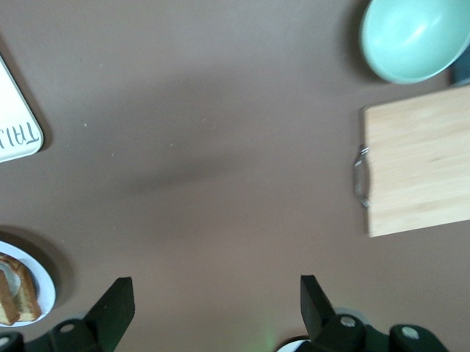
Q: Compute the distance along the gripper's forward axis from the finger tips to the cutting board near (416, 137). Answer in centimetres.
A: About 28.4 centimetres
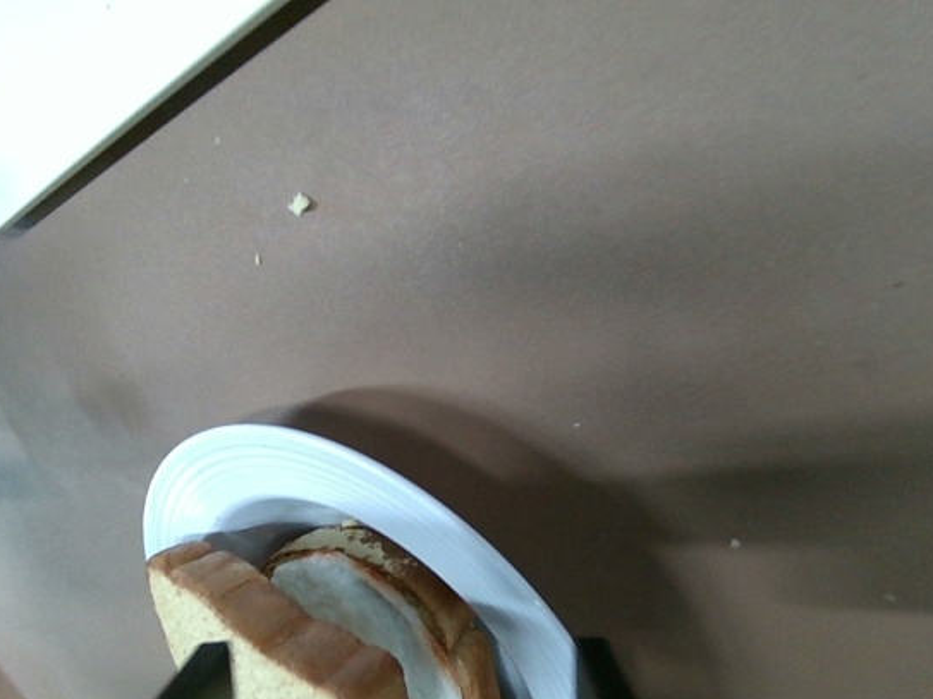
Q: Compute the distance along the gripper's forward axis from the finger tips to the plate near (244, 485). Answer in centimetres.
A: About 7.3 centimetres
